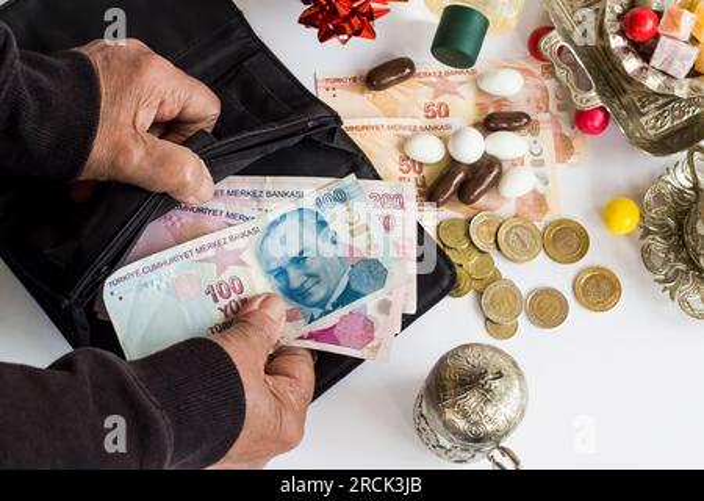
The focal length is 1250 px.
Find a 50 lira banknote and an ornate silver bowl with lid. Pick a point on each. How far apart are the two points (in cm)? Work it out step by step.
50 lira banknote: at (460, 99), depth ~ 72.2 cm
Ornate silver bowl with lid: at (473, 406), depth ~ 60.3 cm
Gap across the image ~ 16.2 cm
Depth gap = 72.2 - 60.3 = 11.9 cm
Straight-line distance = sqrt(gap across the image**2 + depth gap**2) = sqrt(16.2**2 + 11.9**2) = 20.1 cm
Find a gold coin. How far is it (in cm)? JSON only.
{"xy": [598, 288], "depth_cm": 69.8}
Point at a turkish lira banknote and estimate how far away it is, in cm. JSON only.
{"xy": [257, 262], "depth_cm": 67.0}
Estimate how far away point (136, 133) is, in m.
0.618
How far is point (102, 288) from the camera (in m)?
0.646
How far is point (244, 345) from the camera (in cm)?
60.3
